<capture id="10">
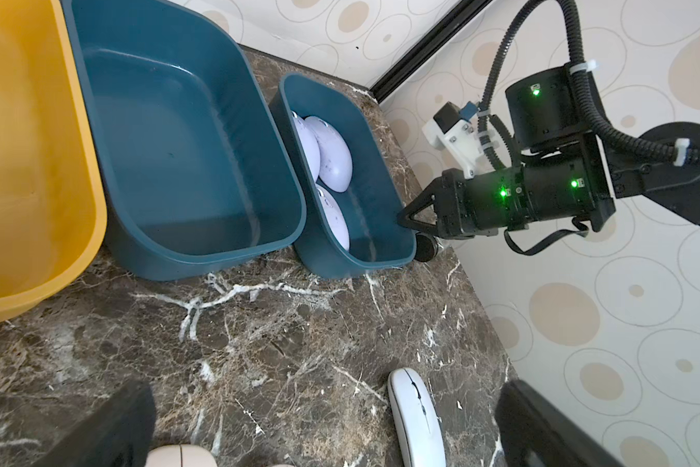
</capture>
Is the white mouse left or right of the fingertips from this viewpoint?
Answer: right
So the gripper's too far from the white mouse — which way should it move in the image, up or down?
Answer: down
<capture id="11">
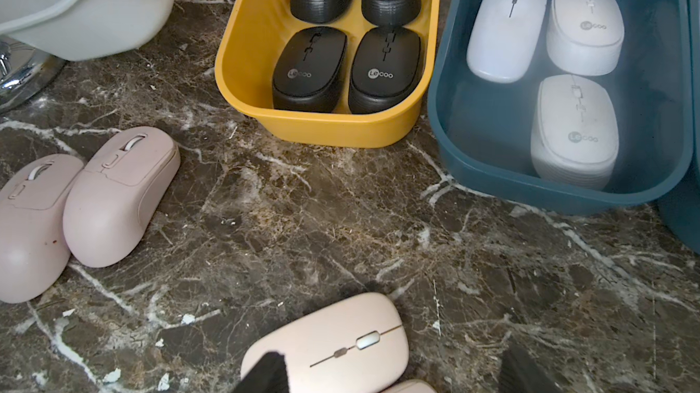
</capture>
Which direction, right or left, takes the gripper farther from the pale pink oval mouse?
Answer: right
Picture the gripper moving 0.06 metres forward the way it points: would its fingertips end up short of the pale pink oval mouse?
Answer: Yes.
